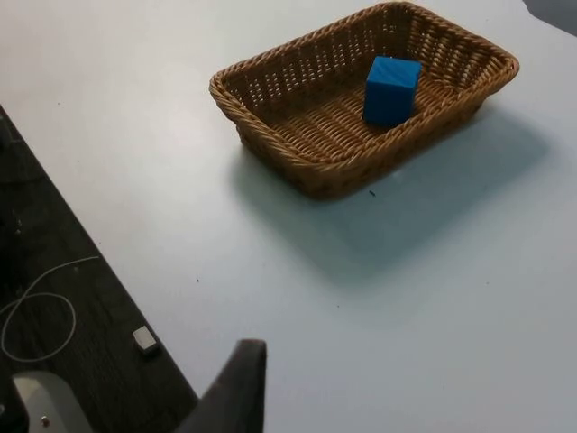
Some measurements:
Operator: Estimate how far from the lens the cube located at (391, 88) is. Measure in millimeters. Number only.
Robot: 570
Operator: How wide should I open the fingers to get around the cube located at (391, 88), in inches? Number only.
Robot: 2.0
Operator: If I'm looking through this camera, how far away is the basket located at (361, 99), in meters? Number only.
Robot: 0.642
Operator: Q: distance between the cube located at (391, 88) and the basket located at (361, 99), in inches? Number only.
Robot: 3.0
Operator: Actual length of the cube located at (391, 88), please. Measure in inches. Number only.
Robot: 2.9
